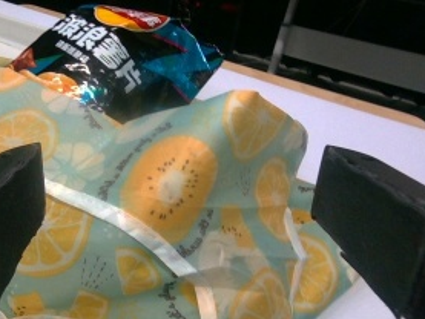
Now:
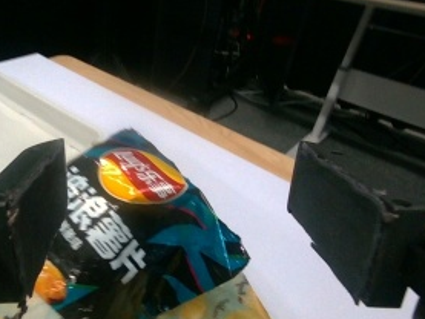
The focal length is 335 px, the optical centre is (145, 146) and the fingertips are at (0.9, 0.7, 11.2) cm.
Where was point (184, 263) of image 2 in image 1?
[172, 90]
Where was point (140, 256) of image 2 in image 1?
[136, 74]
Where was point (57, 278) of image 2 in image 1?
[72, 84]
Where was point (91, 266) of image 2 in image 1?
[99, 73]
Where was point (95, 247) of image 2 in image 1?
[101, 60]
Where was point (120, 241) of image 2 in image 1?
[121, 57]
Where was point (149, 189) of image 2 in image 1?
[139, 19]
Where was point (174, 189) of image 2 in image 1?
[159, 19]
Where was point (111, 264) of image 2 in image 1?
[115, 73]
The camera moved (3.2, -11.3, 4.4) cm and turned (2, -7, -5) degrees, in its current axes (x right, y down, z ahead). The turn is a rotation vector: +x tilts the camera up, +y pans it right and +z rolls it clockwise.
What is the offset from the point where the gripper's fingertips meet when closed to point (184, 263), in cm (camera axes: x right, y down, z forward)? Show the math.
Match in image 1: (172, 90)
Lens distortion: small
Without the rotation = (172, 90) rotated by (-2, 7, 5) degrees = (218, 105)
Shift in y = 105 - 263 = -158 px
Pixels from centre = 105 - 146 = -41 px
Depth = (focal length * move down - pixels from centre * move ahead) / shift = (335 * (-11.3) - (-41) * 4.4) / (-158) = (-3785.5 - (-180.4)) / (-158) = -3605.1 / (-158) = 22.8 cm
Right of the camera = (x - centre x) * depth / focal length = (184 - 145) * 22.8 / 335 = 2.7 cm
Down from the camera = (y - centre y) * depth / focal length = (263 - 146) * 22.8 / 335 = 8.0 cm
From the fingertips = (right, down, depth) - fingertips = (2.7, 8.0, 22.8) - (0.9, 0.7, 11.2) = (1.8, 7.3, 11.6) cm
If I closed now, would that point be between the fingertips? no
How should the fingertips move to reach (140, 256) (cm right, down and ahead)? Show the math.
Match in image 1: (136, 74)
Lens distortion: small
Without the rotation = (136, 74) rotated by (-2, 7, 5) degrees = (183, 87)
Shift in y = 87 - 256 = -169 px
Pixels from centre = 87 - 146 = -59 px
Depth = (focal length * move down - pixels from centre * move ahead) / shift = (335 * (-11.3) - (-59) * 4.4) / (-169) = (-3785.5 - (-259.6)) / (-169) = -3525.9 / (-169) = 20.9 cm
Right of the camera = (x - centre x) * depth / focal length = (140 - 145) * 20.9 / 335 = -0.3 cm
Down from the camera = (y - centre y) * depth / focal length = (256 - 146) * 20.9 / 335 = 6.9 cm
From the fingertips = (right, down, depth) - fingertips = (-0.3, 6.9, 20.9) - (0.9, 0.7, 11.2) = (-1.2, 6.2, 9.7) cm
If I closed now, would that point be between the fingertips? no
